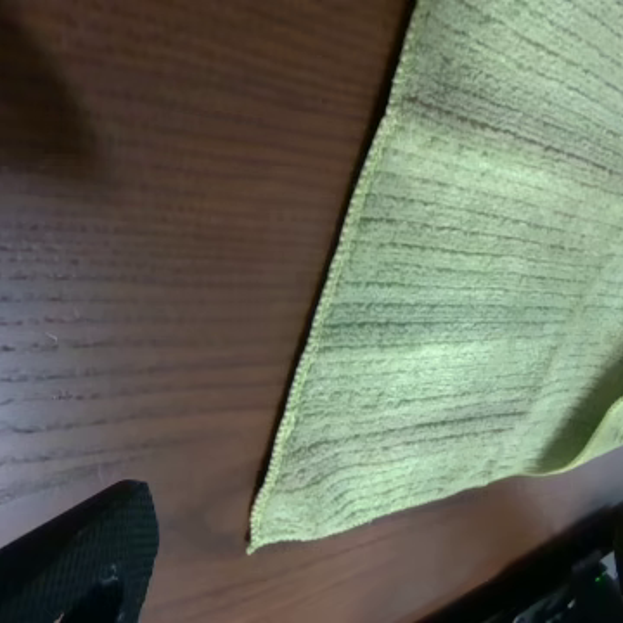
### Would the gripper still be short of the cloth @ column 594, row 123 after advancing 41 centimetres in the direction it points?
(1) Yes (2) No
(2) No

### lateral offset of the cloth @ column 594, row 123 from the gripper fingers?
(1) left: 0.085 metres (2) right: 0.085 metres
(2) right: 0.085 metres

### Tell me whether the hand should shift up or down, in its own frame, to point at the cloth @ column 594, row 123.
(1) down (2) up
(2) up

